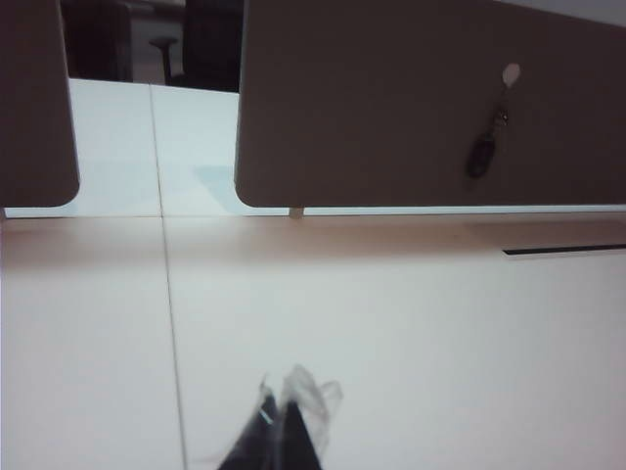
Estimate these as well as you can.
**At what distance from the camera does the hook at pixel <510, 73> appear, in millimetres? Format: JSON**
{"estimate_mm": 679}

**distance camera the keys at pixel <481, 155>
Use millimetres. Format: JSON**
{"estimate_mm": 745}

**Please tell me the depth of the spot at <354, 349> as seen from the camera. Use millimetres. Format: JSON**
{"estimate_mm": 475}

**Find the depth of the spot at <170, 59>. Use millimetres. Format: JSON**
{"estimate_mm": 2628}

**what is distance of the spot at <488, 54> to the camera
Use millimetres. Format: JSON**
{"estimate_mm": 649}

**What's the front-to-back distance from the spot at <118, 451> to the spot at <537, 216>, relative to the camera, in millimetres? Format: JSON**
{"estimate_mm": 528}

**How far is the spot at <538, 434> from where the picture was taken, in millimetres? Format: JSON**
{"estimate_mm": 419}

